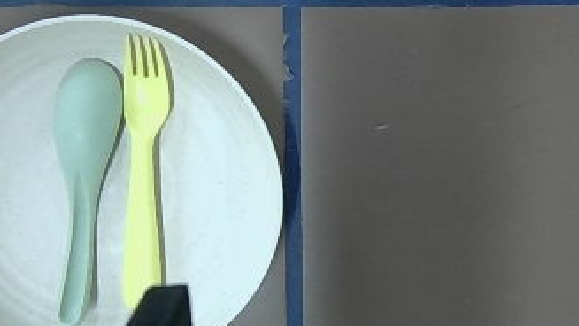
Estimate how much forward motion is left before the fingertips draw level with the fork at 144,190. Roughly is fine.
28 cm.
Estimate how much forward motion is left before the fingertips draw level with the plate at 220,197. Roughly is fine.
30 cm.
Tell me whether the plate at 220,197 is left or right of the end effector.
left
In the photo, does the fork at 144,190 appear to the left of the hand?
Yes.
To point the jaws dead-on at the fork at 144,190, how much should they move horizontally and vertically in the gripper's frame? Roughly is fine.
Left: 15 cm; down: 7 cm.
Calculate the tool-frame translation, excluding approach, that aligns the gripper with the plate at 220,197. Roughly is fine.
Left: 11 cm; down: 8 cm.
